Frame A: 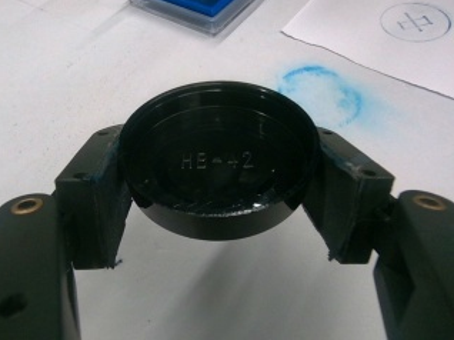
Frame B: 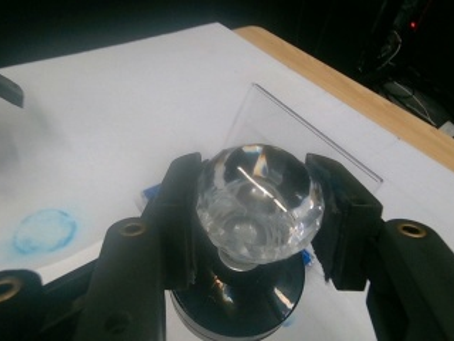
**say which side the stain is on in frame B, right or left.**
left

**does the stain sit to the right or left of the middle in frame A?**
right

